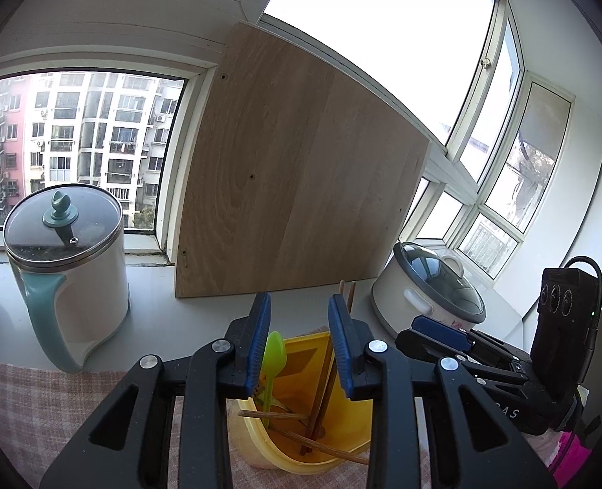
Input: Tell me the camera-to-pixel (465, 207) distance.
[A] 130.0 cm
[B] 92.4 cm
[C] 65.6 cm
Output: A
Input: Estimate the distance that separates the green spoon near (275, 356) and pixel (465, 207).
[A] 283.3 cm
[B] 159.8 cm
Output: B
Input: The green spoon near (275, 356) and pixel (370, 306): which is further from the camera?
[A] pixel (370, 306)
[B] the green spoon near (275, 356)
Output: A
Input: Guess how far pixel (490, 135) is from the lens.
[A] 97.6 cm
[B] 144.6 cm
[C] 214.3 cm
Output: A
